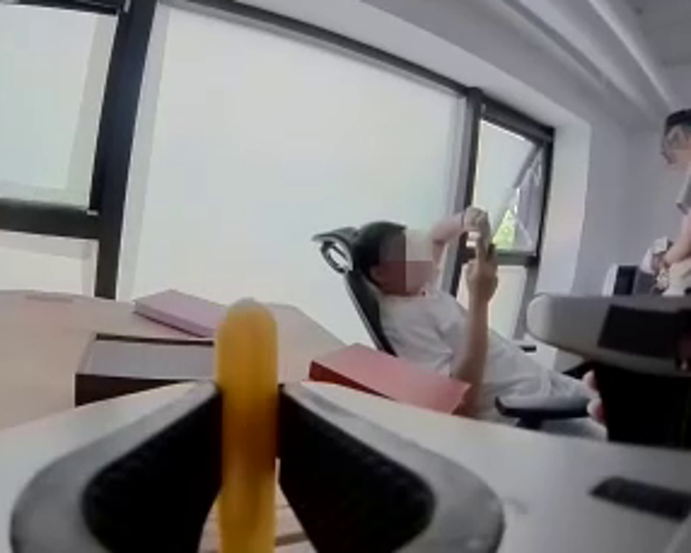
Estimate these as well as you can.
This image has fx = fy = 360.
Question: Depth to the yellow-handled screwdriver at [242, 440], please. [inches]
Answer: That's 4.0 inches.

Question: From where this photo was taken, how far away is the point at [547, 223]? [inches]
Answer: Depth: 98.8 inches.

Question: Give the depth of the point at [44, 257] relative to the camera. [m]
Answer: I'd say 0.964 metres.

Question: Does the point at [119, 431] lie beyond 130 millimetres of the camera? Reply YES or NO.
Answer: NO

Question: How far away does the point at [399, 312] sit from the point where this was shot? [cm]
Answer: The point at [399, 312] sits about 117.3 centimetres away.

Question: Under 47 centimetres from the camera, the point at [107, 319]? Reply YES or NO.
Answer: NO

